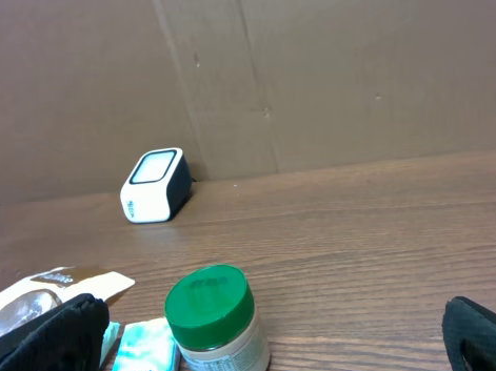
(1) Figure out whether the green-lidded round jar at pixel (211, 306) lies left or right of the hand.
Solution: left
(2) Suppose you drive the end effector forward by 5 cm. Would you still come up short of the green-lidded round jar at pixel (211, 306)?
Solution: yes
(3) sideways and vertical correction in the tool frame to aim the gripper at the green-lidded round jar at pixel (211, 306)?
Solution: 5.2 cm to the left and 11.1 cm down
